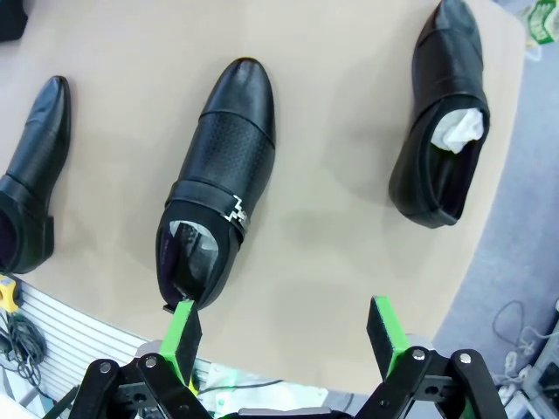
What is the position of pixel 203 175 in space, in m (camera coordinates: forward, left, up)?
(0.287, 0.070, 0.038)

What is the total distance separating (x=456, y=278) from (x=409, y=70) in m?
0.27

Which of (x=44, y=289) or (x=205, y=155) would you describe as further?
(x=44, y=289)

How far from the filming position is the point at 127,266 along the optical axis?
39.3cm

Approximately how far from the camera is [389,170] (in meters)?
0.35

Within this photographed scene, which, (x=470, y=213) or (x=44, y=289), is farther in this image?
(x=44, y=289)

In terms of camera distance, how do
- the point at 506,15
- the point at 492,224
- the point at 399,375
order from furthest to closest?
the point at 492,224
the point at 506,15
the point at 399,375

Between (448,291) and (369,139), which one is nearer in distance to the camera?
(369,139)

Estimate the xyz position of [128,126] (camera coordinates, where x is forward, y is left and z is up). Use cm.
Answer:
(35.0, 18.4, 11.0)

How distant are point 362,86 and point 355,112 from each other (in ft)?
0.10

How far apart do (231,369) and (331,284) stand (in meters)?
0.33

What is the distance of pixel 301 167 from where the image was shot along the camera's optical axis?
13.83 inches

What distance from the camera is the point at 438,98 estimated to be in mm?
248

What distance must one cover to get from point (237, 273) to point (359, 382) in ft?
0.81

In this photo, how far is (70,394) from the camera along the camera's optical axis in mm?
542

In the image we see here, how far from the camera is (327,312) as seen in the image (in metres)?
0.39

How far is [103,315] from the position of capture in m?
0.42

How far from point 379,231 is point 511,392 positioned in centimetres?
208.4

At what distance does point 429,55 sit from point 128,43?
0.35 meters

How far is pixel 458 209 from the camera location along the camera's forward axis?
0.857 feet

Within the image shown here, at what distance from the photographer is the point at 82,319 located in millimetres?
582

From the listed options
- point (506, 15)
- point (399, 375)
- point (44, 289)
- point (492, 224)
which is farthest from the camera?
point (492, 224)

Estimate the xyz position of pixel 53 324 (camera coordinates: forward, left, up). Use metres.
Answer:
(0.594, 0.539, -0.260)
